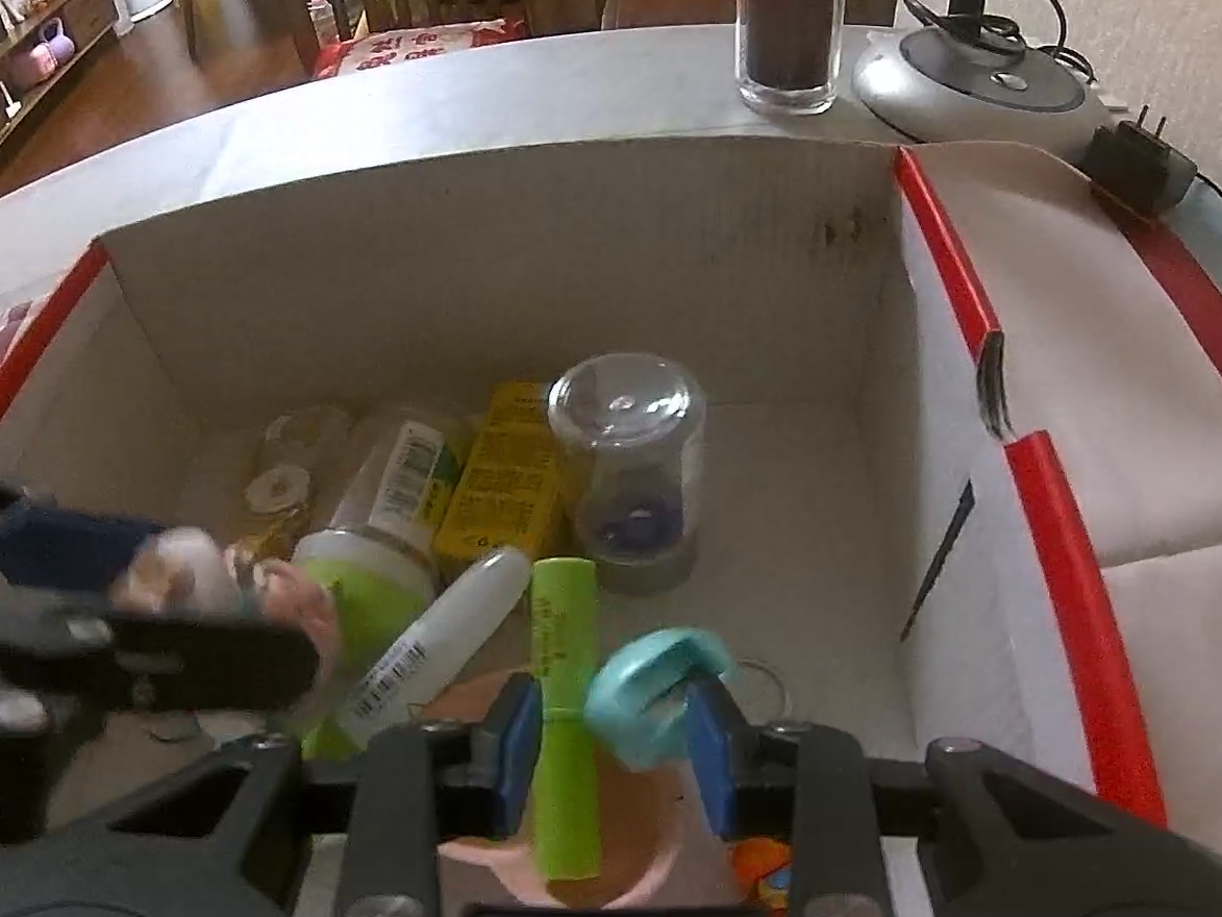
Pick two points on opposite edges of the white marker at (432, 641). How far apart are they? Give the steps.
True size ~ 1.7 cm
Endpoints: (413, 623), (462, 668)
Size in pixels = sqrt((462 - 413)**2 + (668 - 623)**2) = 67 px
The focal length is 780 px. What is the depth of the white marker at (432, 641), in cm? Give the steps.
Depth = focal length * true size / size in pixels = 780 * 1.7 / 67 = 19.8 cm
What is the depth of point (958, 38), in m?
0.42
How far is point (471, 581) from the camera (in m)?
0.20
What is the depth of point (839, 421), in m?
0.27
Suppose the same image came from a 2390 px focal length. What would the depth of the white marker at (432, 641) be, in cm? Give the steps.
Depth = focal length * true size / size in pixels = 2390 * 1.7 / 67 = 60.6 cm
